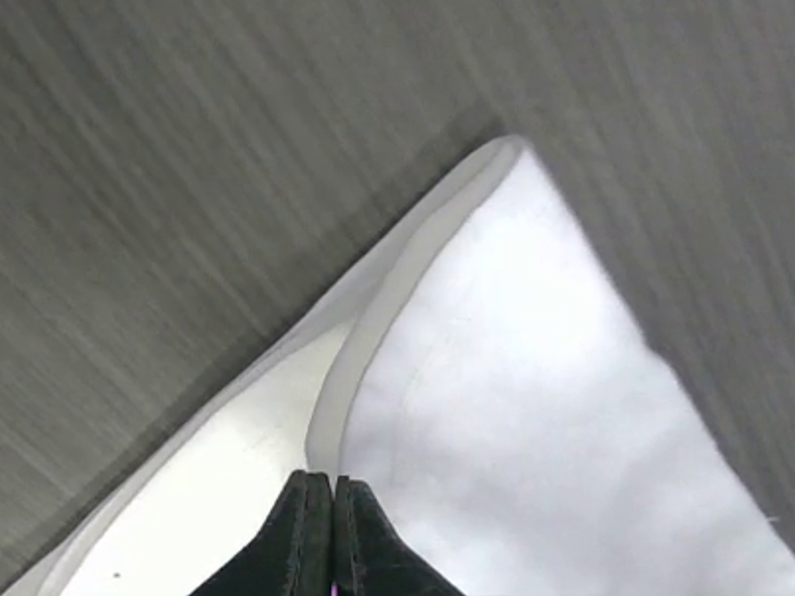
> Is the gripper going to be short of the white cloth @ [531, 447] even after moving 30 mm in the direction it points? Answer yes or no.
yes
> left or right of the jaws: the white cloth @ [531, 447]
right
